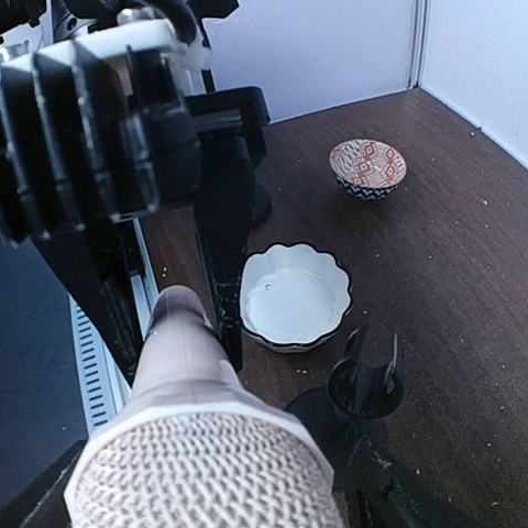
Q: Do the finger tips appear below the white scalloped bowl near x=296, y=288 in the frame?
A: yes
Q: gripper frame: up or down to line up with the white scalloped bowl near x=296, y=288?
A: down
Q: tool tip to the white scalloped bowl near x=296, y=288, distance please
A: 37.1 cm
